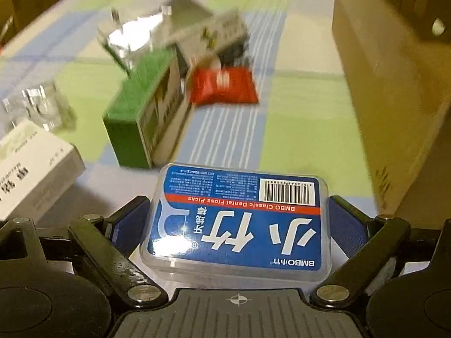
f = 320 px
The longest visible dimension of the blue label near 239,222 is 7 cm.
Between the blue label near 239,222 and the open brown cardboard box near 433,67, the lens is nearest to the blue label.
